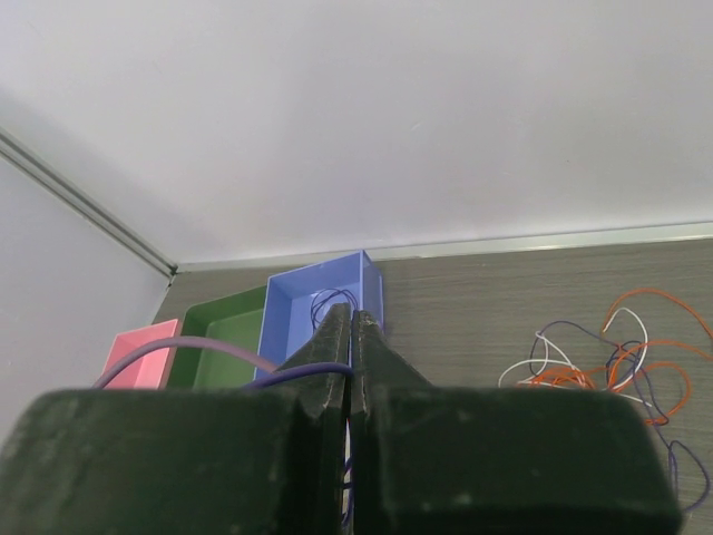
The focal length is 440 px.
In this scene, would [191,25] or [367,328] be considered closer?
[367,328]

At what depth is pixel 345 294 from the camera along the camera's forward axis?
69.7cm

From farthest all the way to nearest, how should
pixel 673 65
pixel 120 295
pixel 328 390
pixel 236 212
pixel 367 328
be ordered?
1. pixel 120 295
2. pixel 236 212
3. pixel 673 65
4. pixel 367 328
5. pixel 328 390

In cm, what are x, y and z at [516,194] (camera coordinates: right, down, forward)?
(21.0, -9.6, 57.7)

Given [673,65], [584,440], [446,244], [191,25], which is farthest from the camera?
[446,244]

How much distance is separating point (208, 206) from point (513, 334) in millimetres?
546

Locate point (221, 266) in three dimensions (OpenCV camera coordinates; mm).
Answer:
(-288, 0, 916)

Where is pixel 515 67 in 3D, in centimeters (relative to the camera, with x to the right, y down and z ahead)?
(15.7, -20.0, 43.3)

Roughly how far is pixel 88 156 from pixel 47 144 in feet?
0.232

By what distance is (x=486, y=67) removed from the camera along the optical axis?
440 mm

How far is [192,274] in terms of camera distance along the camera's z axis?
93.1 cm

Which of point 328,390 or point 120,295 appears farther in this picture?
point 120,295

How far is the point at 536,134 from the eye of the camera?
49.2 cm

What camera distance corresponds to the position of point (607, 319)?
0.509 metres

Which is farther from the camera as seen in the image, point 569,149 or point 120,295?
point 120,295

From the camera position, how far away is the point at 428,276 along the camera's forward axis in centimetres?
65.5

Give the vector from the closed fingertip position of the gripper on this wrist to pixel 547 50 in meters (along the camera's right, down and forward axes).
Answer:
(0.183, -0.224, 0.262)

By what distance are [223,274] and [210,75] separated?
44.3 centimetres

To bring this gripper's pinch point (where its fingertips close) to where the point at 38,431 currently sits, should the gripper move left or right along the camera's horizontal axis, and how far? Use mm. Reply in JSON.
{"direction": "left", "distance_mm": 21}

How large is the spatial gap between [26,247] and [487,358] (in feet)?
2.587

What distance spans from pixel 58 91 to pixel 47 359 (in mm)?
467

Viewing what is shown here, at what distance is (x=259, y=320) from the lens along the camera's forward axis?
755mm

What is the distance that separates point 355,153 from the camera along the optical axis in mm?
581

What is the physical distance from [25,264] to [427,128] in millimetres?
725

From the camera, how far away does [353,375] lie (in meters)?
0.088

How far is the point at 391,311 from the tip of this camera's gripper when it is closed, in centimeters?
50.4

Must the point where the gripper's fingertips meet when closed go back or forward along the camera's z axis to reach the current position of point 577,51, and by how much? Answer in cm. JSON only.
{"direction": "forward", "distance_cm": 25.6}
